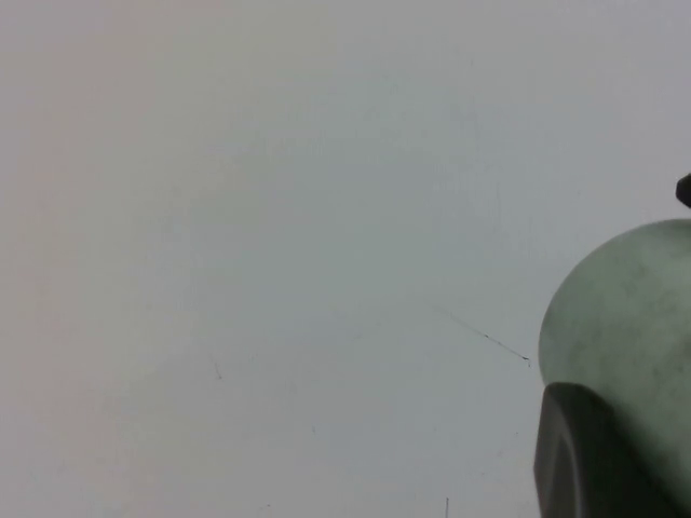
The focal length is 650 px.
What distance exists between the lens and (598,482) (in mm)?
83

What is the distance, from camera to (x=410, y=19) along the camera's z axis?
0.377m

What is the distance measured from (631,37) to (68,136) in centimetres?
32.6

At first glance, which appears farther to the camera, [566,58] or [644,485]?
[566,58]

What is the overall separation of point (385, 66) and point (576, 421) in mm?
310

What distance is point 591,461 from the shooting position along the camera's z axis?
8.7cm

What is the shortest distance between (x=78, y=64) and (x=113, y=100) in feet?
0.088

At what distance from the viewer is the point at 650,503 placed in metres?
0.078

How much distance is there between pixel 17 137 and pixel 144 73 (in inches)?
2.95

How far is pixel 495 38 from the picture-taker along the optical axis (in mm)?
382

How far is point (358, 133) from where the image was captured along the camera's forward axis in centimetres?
37.4

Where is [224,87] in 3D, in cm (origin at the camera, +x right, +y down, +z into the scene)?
(-6.9, -9.9, 36.6)

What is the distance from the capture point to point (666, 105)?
393 mm

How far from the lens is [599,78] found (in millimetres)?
389

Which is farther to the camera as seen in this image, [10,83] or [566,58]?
[566,58]

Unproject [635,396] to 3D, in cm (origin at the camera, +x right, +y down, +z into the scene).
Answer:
(4.2, 1.9, 9.7)

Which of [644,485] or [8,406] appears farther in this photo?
[8,406]

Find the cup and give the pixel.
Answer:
(625, 303)
